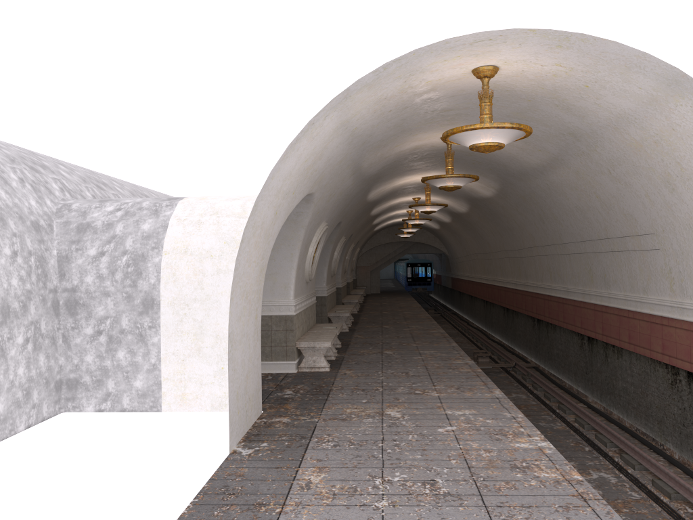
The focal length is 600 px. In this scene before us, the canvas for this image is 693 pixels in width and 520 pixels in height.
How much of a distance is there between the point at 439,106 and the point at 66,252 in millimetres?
5331

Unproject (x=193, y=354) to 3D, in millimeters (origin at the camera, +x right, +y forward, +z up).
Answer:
(-1910, 7511, -1182)

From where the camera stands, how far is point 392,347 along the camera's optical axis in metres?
12.9

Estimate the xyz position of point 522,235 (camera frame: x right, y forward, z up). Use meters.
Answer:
(4.69, 16.03, 0.66)

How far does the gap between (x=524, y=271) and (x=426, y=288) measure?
29545mm

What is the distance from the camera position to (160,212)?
8102 mm

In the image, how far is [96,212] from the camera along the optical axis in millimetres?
8185

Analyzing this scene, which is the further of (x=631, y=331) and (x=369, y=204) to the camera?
(x=369, y=204)

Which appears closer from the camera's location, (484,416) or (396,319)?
(484,416)

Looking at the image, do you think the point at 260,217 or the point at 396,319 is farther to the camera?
the point at 396,319

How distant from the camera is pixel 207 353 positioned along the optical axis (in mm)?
7502

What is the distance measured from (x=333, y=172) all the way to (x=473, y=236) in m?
15.3

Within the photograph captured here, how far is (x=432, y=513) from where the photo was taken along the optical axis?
171 inches

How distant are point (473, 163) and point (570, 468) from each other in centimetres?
859

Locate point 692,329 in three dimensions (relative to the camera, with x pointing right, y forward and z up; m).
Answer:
(4.58, 7.95, -0.92)

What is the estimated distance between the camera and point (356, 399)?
806 cm

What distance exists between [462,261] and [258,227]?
24166 millimetres

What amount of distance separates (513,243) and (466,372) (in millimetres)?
8426

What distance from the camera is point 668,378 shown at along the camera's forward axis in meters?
8.87

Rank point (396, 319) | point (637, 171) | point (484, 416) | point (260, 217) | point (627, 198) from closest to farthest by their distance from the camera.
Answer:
point (260, 217)
point (484, 416)
point (637, 171)
point (627, 198)
point (396, 319)

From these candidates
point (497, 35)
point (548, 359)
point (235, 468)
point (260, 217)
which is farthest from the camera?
point (548, 359)

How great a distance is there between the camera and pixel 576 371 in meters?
13.0

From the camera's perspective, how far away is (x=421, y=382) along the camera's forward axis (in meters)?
9.13
